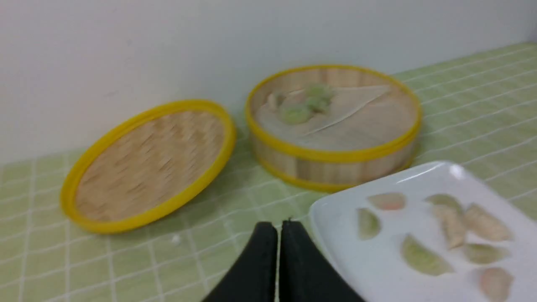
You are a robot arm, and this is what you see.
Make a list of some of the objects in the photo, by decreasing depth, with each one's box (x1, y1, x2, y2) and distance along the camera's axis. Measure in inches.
- beige dumpling: [267, 92, 284, 112]; 25.0 in
- round bamboo steamer: [245, 65, 422, 192]; 23.8 in
- green dumpling: [279, 104, 313, 125]; 23.6 in
- round woven steamer lid: [62, 100, 235, 233]; 21.9 in
- beige dumpling: [368, 193, 406, 211]; 19.1 in
- green dumpling: [425, 194, 464, 215]; 19.1 in
- green dumpling: [358, 208, 381, 240]; 17.9 in
- beige dumpling: [433, 205, 467, 249]; 17.3 in
- beige dumpling: [464, 203, 513, 242]; 17.1 in
- white tray: [309, 162, 537, 302]; 16.3 in
- green dumpling: [400, 234, 454, 276]; 16.2 in
- beige dumpling: [480, 267, 514, 302]; 15.4 in

